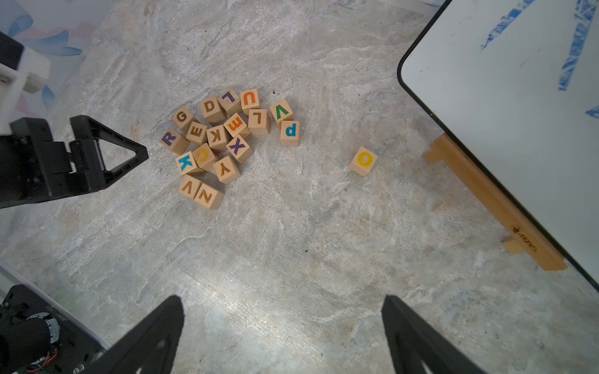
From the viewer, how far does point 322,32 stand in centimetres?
38.5

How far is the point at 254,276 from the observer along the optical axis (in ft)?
1.095

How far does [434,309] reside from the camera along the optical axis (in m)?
0.300

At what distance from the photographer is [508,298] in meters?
0.292

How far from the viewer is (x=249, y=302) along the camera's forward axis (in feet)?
1.078

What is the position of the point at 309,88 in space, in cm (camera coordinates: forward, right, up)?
(37.2, 4.1, 16.4)

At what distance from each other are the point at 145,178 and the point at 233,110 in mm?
198

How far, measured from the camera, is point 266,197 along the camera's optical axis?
351mm

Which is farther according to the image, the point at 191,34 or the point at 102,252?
the point at 191,34

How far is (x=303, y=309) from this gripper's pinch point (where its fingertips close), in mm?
256

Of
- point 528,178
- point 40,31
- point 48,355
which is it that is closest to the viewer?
point 528,178

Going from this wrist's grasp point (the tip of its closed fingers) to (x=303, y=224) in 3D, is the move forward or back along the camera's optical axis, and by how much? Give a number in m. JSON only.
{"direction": "forward", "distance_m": 0.242}

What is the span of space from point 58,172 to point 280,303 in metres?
0.298

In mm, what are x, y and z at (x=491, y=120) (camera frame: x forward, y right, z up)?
(244, 240, 72)

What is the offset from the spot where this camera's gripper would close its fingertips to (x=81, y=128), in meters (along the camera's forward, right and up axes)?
(0.102, -0.193, 0.102)

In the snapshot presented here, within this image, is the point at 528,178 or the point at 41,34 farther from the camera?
the point at 41,34

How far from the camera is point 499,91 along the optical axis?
0.750 feet

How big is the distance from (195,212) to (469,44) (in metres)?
0.424

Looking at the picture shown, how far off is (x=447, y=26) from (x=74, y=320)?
67.4 cm

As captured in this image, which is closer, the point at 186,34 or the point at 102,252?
the point at 102,252

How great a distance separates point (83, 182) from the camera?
0.649 feet

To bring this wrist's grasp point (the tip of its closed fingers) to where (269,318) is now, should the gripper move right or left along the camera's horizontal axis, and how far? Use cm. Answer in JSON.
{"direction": "left", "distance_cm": 2.6}

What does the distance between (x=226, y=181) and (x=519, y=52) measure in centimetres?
37.3

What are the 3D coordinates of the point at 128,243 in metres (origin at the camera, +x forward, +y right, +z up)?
(0.365, -0.275, -0.092)

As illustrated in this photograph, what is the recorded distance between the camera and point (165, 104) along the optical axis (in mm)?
399

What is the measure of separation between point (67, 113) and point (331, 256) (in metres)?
0.571

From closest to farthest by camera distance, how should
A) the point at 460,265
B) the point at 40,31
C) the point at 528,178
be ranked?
the point at 528,178 < the point at 460,265 < the point at 40,31
